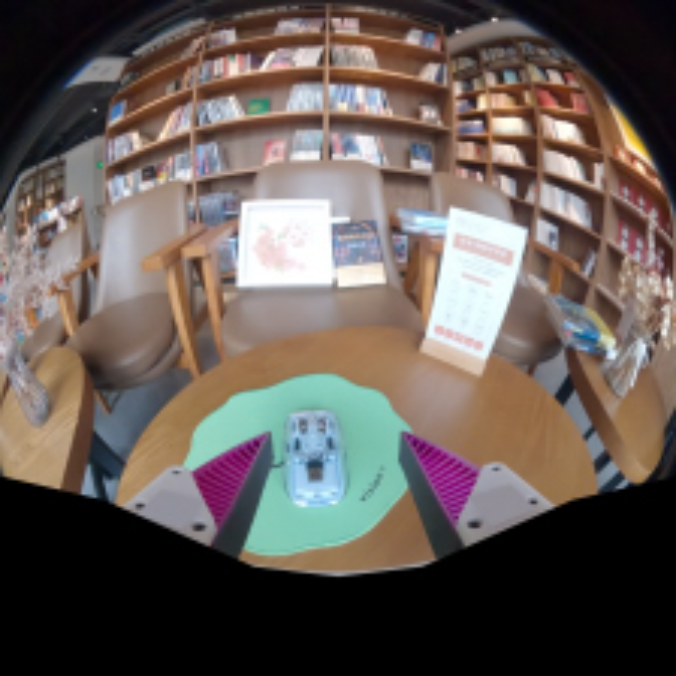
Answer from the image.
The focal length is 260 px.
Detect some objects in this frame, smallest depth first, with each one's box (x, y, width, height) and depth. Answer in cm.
green mouse pad: [184, 374, 226, 181], 28.2 cm
white menu sign: [419, 208, 109, 166], 29.2 cm
brown leather chair: [432, 172, 129, 196], 61.4 cm
brown leather chair: [63, 181, 142, 208], 64.5 cm
white framed picture: [235, 199, 97, 88], 78.7 cm
brown leather chair: [208, 160, 214, 196], 82.1 cm
dark blue book: [410, 142, 22, 27], 149.1 cm

